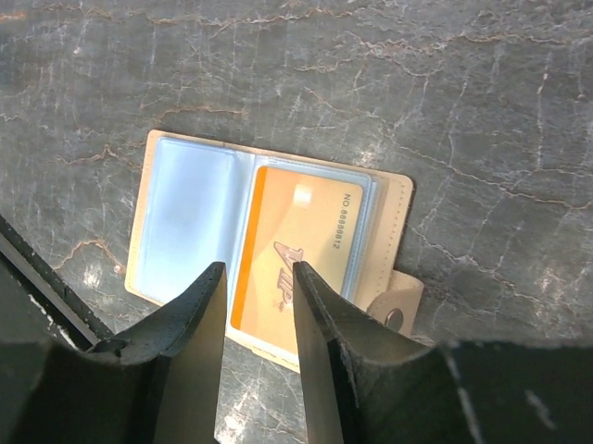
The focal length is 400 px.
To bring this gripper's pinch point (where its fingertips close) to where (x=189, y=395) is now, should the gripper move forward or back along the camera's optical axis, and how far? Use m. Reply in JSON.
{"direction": "back", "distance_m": 0.077}

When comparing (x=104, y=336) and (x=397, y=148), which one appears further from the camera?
(x=104, y=336)

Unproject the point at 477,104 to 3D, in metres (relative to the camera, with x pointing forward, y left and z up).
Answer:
(0.163, -0.071, 0.047)

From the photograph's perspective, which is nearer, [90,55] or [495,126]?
[495,126]

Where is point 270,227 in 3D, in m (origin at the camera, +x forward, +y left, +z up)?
(0.197, 0.013, -0.003)

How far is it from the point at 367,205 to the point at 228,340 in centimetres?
11.0

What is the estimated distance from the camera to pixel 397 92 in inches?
6.97

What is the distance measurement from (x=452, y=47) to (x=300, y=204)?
9.0cm

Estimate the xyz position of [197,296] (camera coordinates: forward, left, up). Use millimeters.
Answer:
(103, 26, -20)

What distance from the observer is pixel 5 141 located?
0.33m

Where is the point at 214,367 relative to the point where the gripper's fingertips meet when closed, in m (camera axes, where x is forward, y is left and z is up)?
(-0.044, 0.008, -0.021)

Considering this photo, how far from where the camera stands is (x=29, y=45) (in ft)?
1.00

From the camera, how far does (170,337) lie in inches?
3.03

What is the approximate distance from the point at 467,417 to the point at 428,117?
0.16 meters

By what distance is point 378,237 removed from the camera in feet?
0.58

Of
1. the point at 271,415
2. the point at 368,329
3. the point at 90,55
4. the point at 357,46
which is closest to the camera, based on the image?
the point at 368,329

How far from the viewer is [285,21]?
0.20 meters

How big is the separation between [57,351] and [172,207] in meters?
0.20

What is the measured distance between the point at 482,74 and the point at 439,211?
56 millimetres

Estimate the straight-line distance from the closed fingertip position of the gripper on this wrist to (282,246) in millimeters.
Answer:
47

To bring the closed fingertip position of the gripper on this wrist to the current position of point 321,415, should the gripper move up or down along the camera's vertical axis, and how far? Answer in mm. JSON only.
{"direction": "down", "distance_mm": 20}

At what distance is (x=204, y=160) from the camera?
21.4 centimetres

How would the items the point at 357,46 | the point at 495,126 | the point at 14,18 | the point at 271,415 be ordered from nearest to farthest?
the point at 495,126, the point at 357,46, the point at 271,415, the point at 14,18

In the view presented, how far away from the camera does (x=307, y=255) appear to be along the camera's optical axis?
0.619 feet

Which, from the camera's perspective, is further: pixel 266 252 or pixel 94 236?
pixel 94 236

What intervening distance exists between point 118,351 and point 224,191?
0.485 feet

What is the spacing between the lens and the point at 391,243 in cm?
17.5
